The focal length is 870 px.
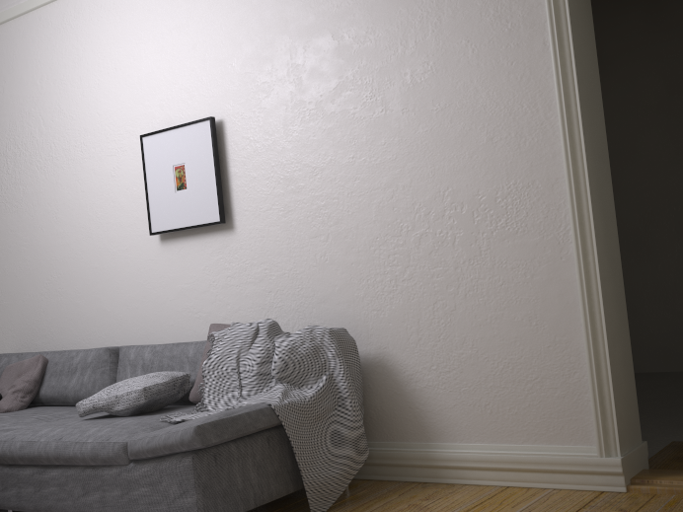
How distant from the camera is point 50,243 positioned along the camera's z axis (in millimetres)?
5723

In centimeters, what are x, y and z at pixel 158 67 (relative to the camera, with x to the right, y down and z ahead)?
(-104, -107, 504)

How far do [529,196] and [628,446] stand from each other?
1.12 metres

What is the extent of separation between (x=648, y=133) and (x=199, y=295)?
3.81 m

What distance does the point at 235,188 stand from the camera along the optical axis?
4.72m

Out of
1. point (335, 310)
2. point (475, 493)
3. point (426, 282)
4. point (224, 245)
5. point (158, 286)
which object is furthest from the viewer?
point (158, 286)

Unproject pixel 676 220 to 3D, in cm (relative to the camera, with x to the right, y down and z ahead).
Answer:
(257, -27, 656)

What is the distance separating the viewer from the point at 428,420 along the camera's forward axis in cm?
403

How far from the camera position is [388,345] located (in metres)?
4.16

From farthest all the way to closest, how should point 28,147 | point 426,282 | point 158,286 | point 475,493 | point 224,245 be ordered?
1. point 28,147
2. point 158,286
3. point 224,245
4. point 426,282
5. point 475,493

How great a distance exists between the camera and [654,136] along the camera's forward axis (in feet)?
21.8

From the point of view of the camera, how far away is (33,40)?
5.74 metres

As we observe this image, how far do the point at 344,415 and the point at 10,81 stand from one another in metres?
3.52

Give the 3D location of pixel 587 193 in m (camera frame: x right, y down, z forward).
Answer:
(1.01, -0.25, 3.52)

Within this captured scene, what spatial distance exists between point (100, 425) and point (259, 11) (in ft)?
7.24

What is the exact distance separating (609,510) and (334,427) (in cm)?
122

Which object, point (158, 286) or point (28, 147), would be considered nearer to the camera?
point (158, 286)

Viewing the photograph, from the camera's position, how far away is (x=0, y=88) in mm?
5983

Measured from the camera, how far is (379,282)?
13.7ft

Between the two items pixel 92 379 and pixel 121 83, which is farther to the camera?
pixel 121 83

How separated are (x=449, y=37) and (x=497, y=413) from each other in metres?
1.68

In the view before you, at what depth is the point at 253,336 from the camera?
13.3 ft

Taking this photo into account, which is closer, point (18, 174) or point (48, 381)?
point (48, 381)
